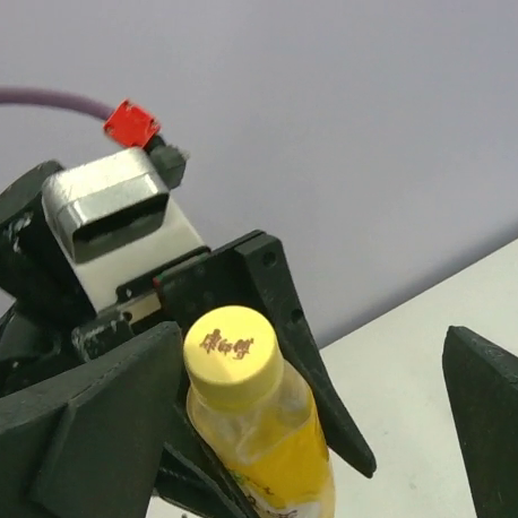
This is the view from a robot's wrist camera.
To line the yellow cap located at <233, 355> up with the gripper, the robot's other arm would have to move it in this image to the right.
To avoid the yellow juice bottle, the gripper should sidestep right.
